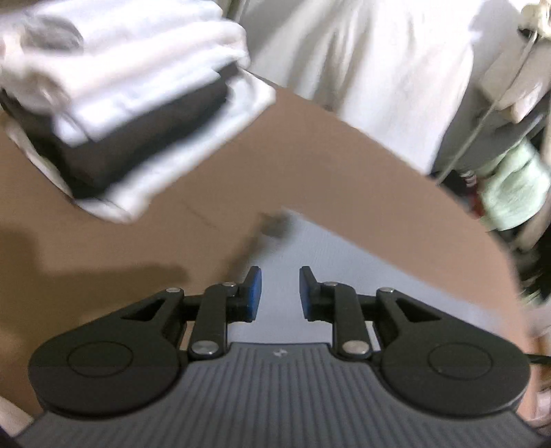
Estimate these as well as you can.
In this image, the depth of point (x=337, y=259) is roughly 33.7 centimetres.
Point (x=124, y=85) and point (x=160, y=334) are 27.9 centimetres apart.
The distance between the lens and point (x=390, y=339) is 7.1 centimetres.
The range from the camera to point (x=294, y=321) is 25.3 centimetres.
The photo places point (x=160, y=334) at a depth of 6.3 centimetres.
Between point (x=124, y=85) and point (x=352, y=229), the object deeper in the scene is point (x=352, y=229).
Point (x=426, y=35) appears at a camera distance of 68.7 centimetres.
